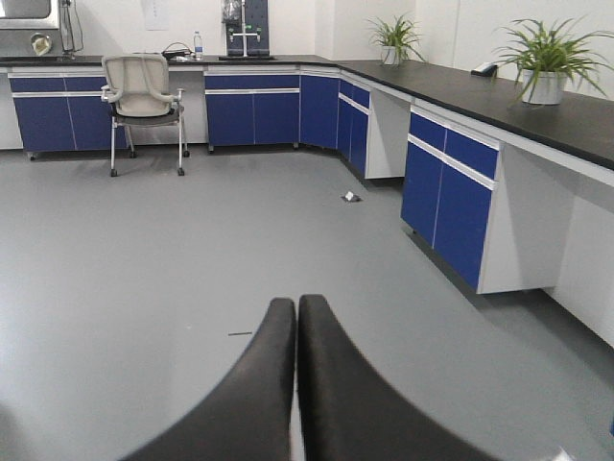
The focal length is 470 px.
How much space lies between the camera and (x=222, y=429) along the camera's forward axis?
0.07 m

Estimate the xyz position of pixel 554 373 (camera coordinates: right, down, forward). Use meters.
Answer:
(0.843, 0.534, 1.553)

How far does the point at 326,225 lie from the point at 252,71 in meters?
1.75

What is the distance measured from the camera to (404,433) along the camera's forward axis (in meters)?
0.06

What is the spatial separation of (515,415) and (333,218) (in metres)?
1.52

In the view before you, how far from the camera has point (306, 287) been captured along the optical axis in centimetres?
203.2

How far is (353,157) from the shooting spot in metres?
3.45

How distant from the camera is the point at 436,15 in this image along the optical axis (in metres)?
3.48

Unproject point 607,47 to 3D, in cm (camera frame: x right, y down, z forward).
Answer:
(127.1, -65.9, 193.9)

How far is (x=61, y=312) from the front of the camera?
186.2 cm

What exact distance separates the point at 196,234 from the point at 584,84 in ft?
6.46

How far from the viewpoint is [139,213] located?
110.20 inches

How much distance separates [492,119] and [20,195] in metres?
2.87

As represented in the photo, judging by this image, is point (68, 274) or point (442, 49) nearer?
point (68, 274)

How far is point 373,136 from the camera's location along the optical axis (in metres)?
3.09

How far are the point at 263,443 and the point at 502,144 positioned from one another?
5.680ft

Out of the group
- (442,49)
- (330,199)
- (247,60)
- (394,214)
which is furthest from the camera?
(247,60)

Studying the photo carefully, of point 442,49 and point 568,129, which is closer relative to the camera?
point 568,129

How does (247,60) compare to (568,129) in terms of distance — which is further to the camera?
(247,60)

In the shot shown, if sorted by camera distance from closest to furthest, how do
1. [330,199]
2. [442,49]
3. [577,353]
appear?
[577,353], [330,199], [442,49]

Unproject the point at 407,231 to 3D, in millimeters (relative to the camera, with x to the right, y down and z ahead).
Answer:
(603, 123, 2562)

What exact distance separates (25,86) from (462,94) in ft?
10.34

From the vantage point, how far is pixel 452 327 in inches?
69.73
